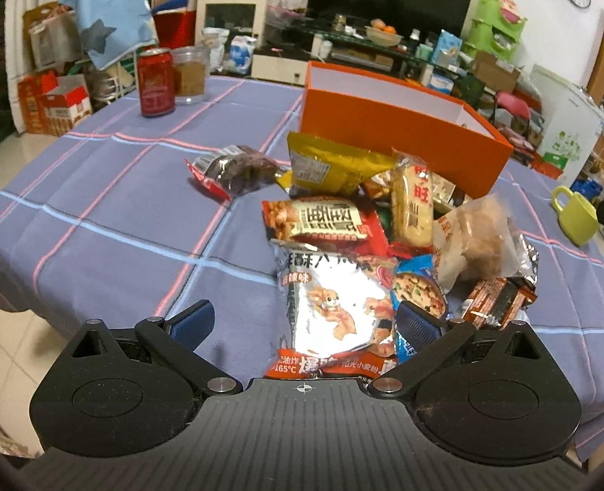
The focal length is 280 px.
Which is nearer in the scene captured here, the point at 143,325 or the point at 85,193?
the point at 143,325

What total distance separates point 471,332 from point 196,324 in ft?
0.340

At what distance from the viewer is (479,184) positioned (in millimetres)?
312

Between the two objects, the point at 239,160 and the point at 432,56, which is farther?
the point at 432,56

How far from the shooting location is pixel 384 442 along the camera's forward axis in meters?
0.044

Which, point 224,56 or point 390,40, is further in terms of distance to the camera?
point 224,56

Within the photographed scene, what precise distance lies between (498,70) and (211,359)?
1971 millimetres

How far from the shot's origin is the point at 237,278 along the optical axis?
20.6cm

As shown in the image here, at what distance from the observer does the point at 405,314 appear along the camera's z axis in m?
0.116

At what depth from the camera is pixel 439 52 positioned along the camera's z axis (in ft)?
4.083

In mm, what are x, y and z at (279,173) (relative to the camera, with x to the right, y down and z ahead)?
(-31, -70, 303)

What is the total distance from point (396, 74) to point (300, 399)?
5.793 ft

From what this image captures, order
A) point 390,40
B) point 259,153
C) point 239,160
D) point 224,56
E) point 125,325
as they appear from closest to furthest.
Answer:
point 125,325
point 239,160
point 259,153
point 390,40
point 224,56

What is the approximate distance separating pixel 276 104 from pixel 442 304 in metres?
0.425

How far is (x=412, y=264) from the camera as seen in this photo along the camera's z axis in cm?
22.0

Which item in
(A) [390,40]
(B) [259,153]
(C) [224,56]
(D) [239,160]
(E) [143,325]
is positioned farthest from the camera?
(C) [224,56]

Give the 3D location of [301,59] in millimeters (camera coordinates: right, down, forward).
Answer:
(-38, -1004, 1375)

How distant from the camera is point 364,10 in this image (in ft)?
4.310

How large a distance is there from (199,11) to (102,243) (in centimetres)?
185.6

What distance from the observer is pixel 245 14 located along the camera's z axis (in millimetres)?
1308

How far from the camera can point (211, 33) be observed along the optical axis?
1.323m

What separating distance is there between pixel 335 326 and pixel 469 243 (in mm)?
138

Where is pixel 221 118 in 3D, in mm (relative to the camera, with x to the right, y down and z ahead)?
(-132, -180, 390)
